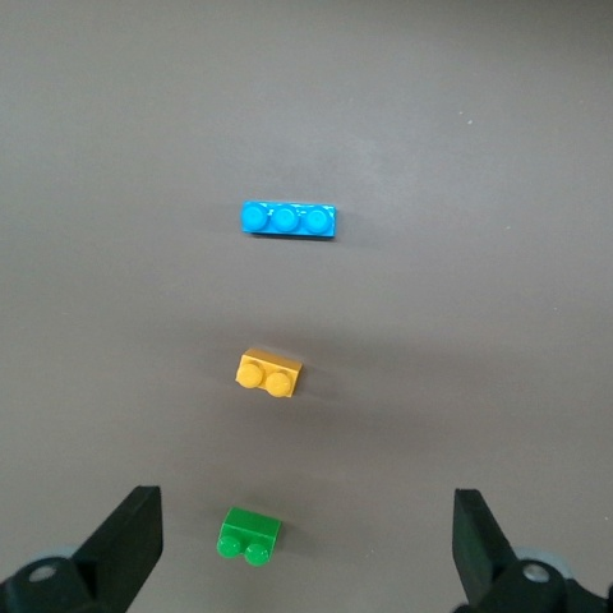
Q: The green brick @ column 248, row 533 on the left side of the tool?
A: yes
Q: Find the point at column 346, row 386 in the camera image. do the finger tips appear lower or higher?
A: lower
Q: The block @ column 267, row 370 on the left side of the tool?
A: yes
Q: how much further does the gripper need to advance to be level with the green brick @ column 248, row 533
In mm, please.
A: 373 mm
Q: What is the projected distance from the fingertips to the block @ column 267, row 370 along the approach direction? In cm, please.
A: 36.1 cm
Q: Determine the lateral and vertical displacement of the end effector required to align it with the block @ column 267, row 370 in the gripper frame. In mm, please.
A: left: 68 mm; down: 32 mm
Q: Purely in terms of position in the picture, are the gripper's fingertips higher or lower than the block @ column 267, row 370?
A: lower
